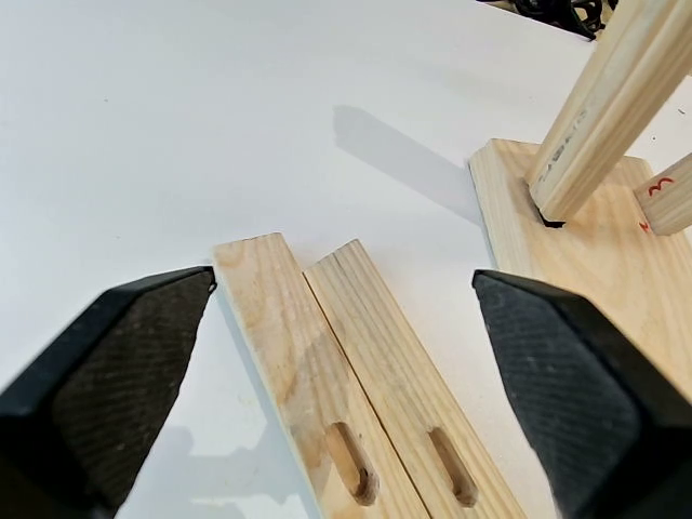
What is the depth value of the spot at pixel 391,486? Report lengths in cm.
13 centimetres or so.
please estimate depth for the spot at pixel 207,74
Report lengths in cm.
Its depth is about 22 centimetres.
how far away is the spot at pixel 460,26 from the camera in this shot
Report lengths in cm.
The depth is 31 centimetres.
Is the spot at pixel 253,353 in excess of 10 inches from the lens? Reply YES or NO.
NO
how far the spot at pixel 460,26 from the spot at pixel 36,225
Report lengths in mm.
Roughly 367 millimetres.
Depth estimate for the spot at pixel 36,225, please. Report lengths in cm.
Approximately 16 centimetres.
